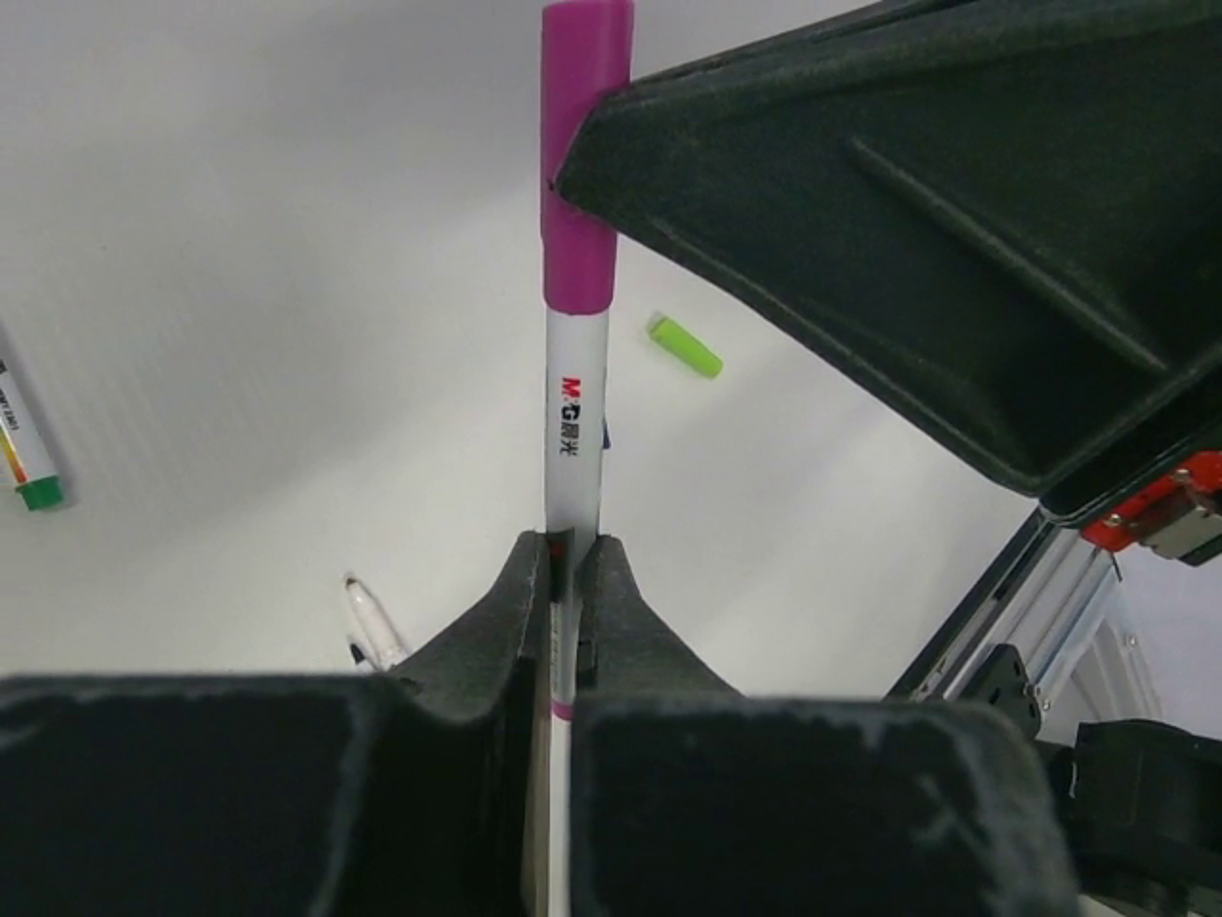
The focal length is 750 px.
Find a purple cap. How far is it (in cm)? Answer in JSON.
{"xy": [587, 33], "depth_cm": 9.1}
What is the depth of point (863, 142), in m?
0.086
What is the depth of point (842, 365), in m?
0.104
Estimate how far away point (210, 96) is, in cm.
25.5
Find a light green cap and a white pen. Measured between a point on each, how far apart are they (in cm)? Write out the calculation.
Light green cap: at (669, 333), depth ≈ 35.7 cm
White pen: at (384, 648), depth ≈ 26.6 cm
Offset across the image ≈ 16.8 cm
Depth offset = 35.7 − 26.6 = 9.1 cm
Total distance = √(offset across the image² + depth offset²) = √(16.8² + 9.1²) = 19.1 cm
